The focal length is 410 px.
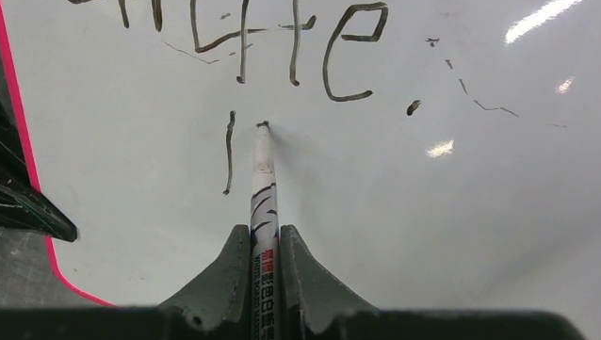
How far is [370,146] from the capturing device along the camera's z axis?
17.3 centimetres

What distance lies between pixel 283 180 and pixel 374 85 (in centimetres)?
6.3

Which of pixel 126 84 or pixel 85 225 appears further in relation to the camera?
pixel 85 225

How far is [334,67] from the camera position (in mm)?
161

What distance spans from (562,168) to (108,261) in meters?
0.26

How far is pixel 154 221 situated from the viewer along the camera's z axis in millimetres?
235

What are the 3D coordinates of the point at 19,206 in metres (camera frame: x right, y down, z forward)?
(-0.178, 0.023, 0.243)

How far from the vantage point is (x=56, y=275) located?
0.30 metres

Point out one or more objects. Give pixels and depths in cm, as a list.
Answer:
- white marker (264, 195): 14.1 cm

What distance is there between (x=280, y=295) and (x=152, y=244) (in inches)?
7.29

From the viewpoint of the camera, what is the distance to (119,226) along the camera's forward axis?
24.7cm

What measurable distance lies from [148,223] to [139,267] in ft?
0.15

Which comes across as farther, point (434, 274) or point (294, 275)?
point (434, 274)

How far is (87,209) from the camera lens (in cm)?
24.5

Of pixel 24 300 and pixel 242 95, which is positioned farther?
pixel 24 300

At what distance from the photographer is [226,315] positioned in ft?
0.22

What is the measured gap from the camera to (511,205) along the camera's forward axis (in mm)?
172

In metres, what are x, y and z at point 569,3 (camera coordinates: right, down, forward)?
(0.084, -0.052, 0.135)
